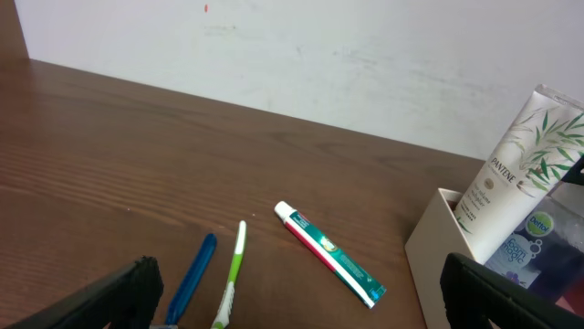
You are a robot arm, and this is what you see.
range to the toothpaste tube at (x=363, y=284) - 11in
end effector line-up move for the toothpaste tube at (x=363, y=284) - right by 3in, down by 6in
the white cap at (x=283, y=209) approach-axis distance ahead of gripper - 8in
